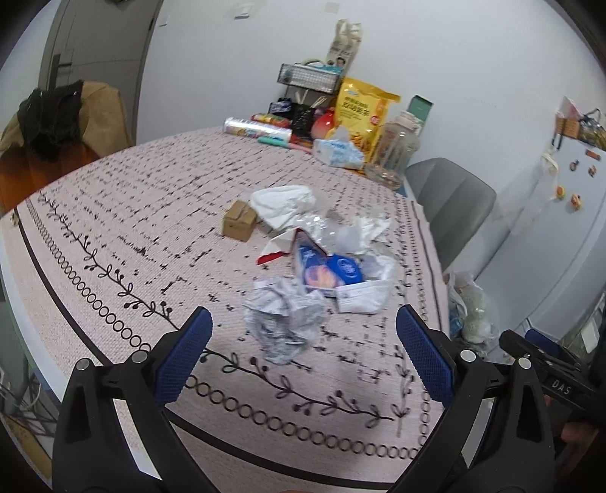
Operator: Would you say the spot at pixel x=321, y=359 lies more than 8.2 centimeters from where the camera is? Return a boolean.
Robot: true
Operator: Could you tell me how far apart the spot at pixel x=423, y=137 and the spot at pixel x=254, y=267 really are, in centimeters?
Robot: 103.2
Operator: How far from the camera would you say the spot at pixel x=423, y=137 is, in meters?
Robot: 0.895
